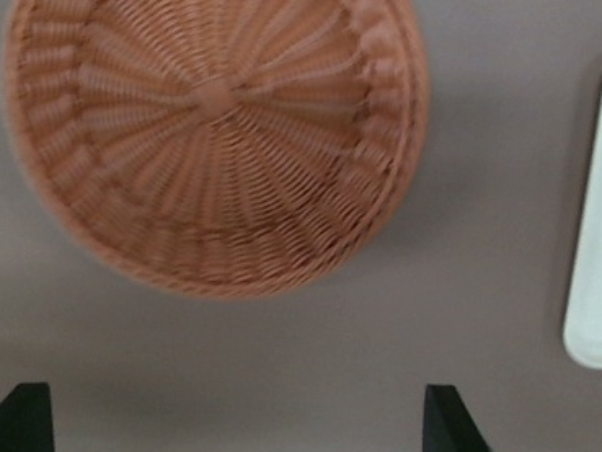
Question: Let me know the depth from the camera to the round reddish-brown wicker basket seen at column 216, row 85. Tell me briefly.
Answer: Its depth is about 46.8 centimetres.

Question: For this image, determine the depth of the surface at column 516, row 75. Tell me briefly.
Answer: About 46.5 centimetres from the camera.

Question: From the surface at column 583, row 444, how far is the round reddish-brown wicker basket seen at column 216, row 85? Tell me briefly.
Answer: It's about 44.7 centimetres.

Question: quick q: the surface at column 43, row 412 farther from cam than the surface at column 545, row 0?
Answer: No.

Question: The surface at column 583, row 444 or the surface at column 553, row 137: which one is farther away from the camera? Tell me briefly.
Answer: The surface at column 583, row 444 is farther.

